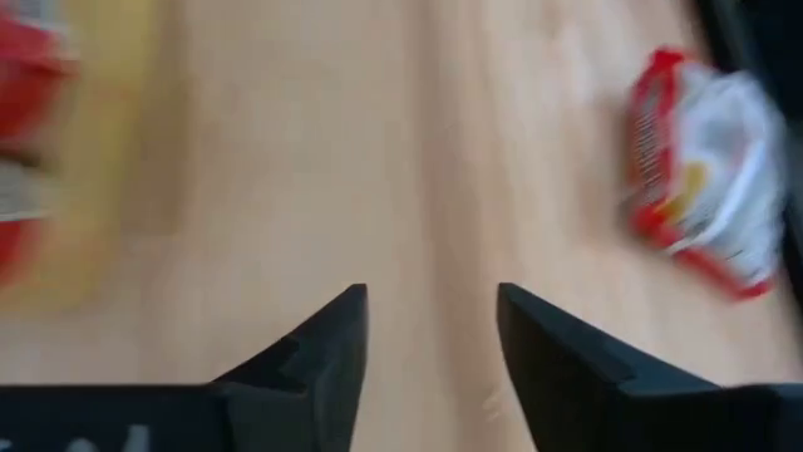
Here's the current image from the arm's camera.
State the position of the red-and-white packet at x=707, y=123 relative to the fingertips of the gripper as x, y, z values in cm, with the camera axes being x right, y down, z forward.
(17.3, -8.1, 13.0)
